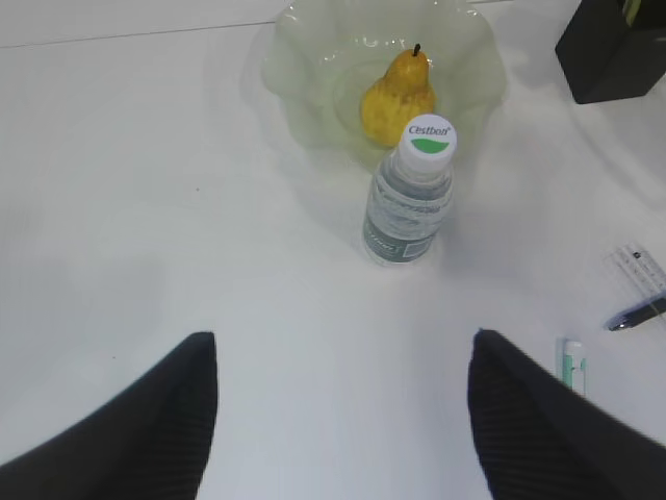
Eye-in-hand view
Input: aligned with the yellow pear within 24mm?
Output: No
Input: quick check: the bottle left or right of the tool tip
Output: right
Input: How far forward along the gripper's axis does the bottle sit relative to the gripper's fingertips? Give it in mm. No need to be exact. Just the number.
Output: 221
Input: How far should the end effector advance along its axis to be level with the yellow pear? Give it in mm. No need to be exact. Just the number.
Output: 356
